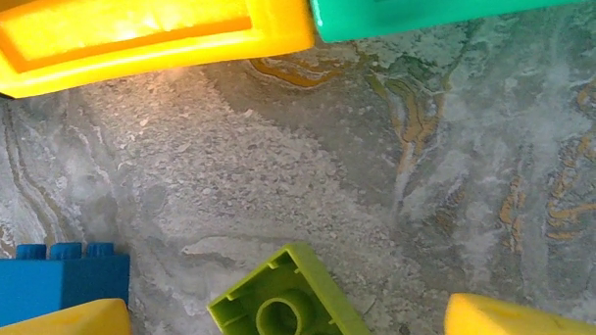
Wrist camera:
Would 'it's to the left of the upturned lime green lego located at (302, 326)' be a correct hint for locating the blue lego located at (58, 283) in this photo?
yes
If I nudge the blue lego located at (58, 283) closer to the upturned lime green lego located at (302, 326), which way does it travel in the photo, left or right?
right
